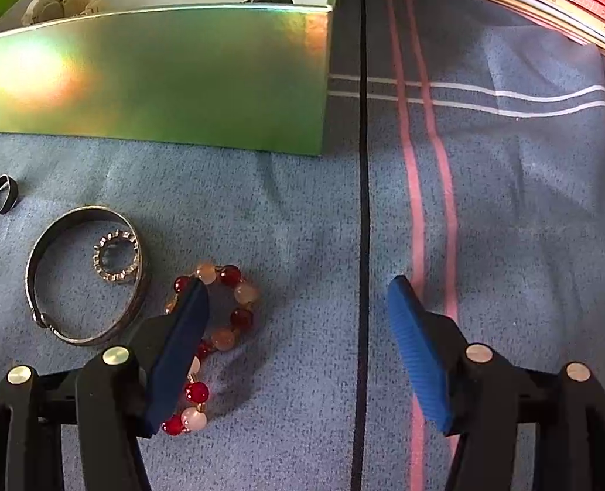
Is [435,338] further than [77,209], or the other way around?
[77,209]

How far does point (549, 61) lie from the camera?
179mm

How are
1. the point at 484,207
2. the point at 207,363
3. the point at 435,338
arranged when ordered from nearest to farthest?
the point at 435,338 → the point at 207,363 → the point at 484,207

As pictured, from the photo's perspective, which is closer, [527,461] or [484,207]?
[527,461]

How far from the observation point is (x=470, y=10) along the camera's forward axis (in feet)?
0.656

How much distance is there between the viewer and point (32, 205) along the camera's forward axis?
14.3cm

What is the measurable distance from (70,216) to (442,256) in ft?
0.512

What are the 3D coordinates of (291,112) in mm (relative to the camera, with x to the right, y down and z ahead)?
(-4, -50, 130)

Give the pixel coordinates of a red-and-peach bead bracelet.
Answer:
[217,322]

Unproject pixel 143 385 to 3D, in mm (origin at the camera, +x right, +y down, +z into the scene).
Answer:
(-35, 32, 71)

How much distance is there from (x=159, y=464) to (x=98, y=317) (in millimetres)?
60

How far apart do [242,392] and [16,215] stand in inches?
5.55

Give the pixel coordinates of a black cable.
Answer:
(363, 222)

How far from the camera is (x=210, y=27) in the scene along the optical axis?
0.314 ft

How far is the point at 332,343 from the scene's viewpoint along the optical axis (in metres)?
0.121

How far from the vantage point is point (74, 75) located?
116mm

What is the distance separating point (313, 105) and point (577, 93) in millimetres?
181

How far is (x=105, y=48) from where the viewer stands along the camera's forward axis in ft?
0.341

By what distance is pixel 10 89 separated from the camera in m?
0.125
